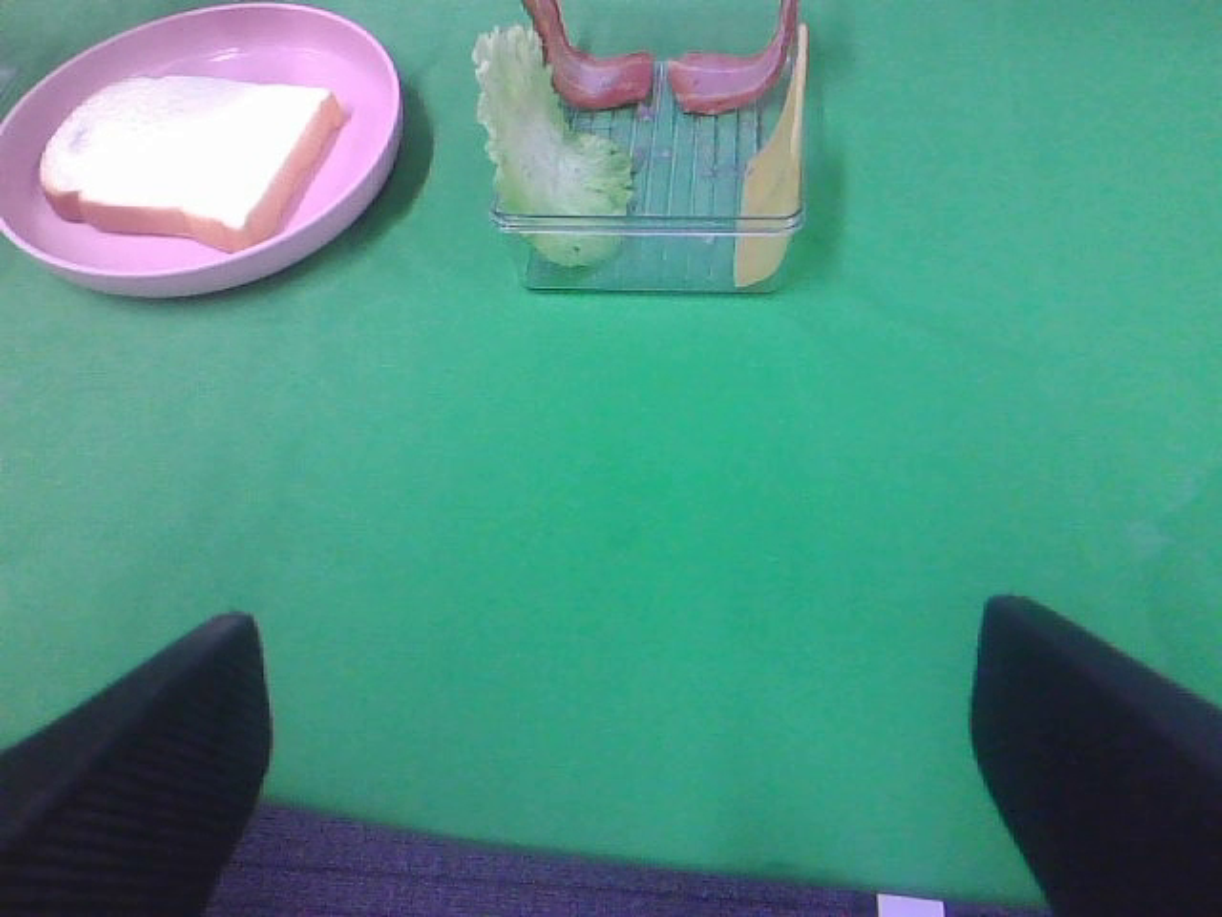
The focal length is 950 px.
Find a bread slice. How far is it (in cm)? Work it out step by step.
Position in the image: (197, 157)
Edges: (46, 147), (310, 173)
Apparent size = sqrt((310 - 46)^2 + (173 - 147)^2) = 265 px
Actual size ≈ 13.0 cm
Distance = focal length * actual size / apparent size = 950 * 13.0 / 265 = 46.6 cm
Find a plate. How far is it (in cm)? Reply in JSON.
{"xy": [260, 42], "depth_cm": 53.9}
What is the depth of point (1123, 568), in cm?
33.4
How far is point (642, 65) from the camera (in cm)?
50.4
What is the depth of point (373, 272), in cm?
44.8
